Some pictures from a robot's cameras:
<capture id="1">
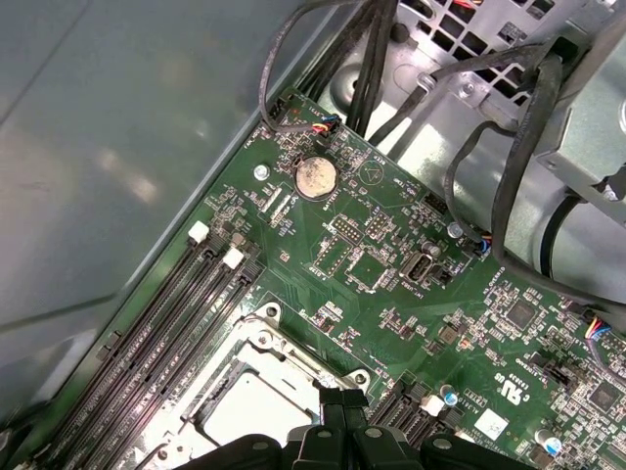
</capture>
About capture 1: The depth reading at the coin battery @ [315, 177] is 188 millimetres.
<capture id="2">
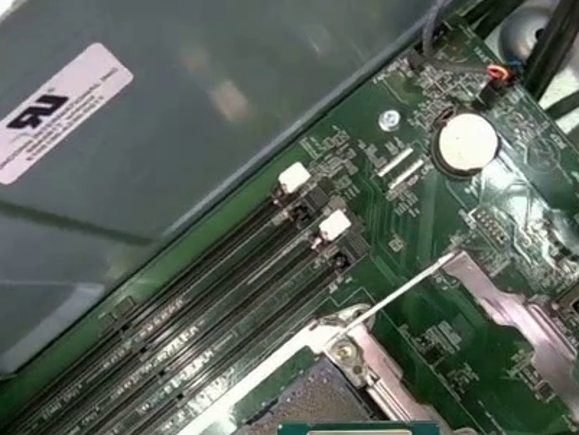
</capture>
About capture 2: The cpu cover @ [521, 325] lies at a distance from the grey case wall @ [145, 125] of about 103 millimetres.
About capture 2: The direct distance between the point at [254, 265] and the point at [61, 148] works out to 100 millimetres.
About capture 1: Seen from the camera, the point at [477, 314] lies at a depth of 193 millimetres.
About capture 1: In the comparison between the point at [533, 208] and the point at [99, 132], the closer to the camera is the point at [99, 132].
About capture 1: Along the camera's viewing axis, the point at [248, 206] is 195 millimetres out.
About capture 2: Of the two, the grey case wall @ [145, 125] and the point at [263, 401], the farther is the point at [263, 401].
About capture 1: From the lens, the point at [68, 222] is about 115 millimetres away.
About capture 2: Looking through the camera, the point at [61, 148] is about 108 millimetres away.
